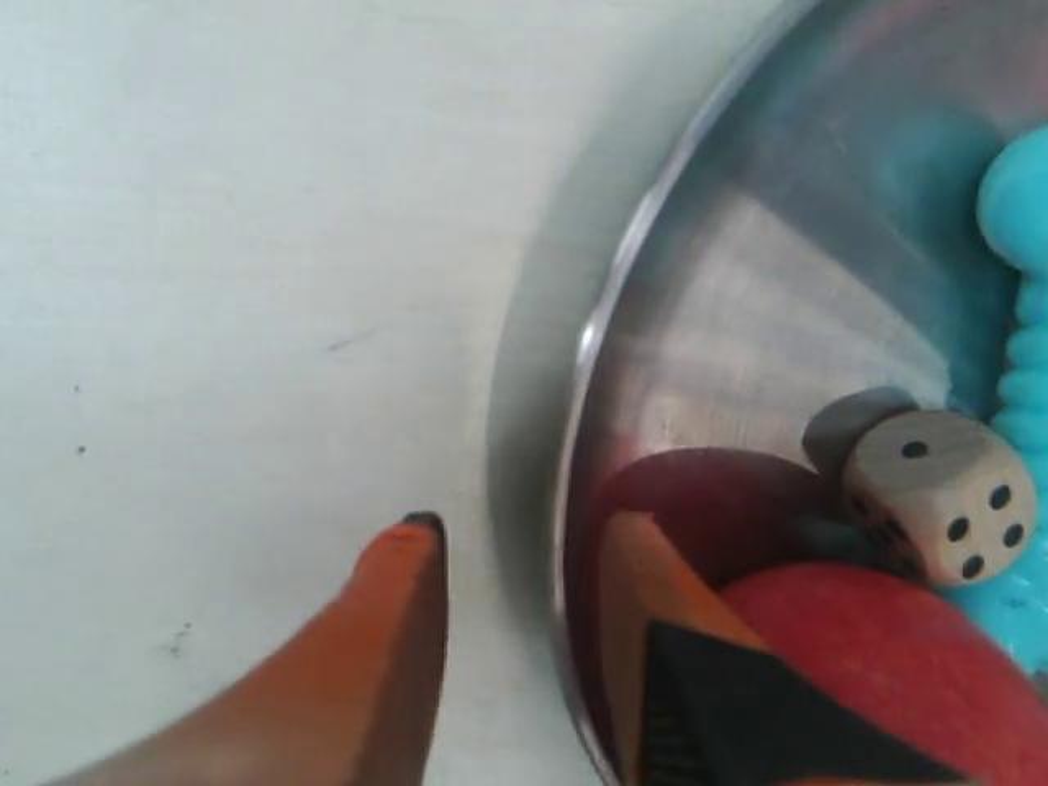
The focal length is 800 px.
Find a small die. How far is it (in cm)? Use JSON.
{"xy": [940, 492], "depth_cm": 14.8}
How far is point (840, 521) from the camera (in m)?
0.170
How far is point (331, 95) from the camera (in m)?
0.141
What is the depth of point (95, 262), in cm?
13.7
